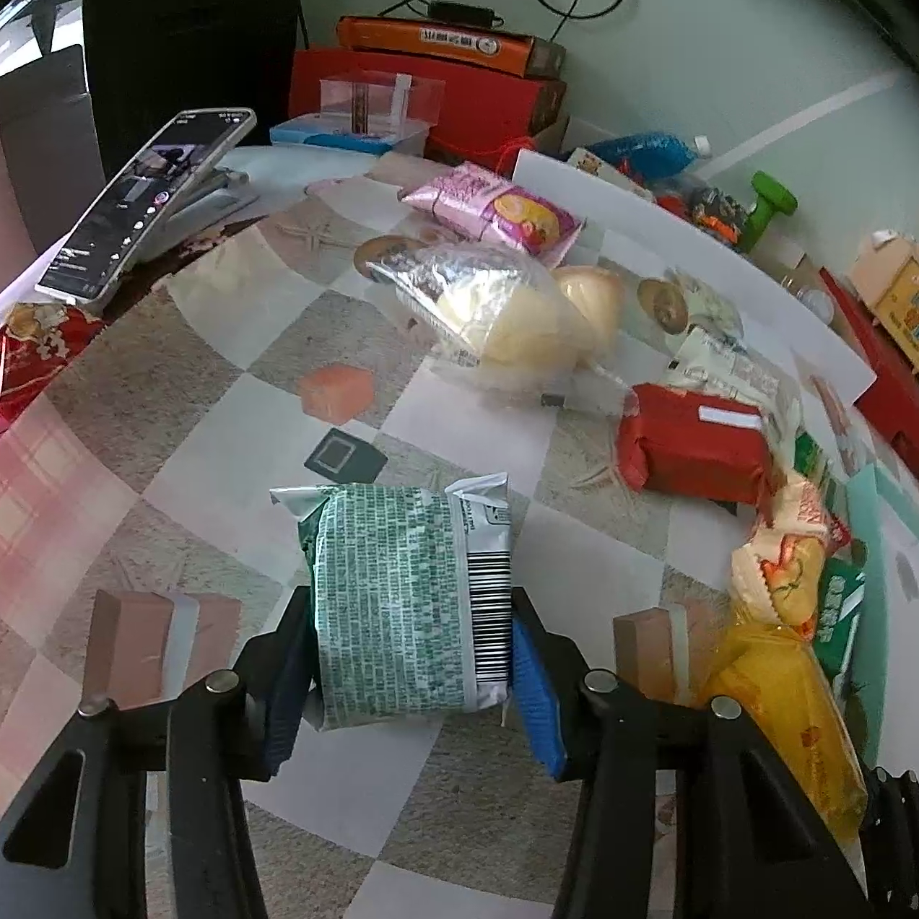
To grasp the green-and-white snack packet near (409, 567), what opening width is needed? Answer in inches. 1.9 inches
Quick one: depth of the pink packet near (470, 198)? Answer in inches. 8.5 inches
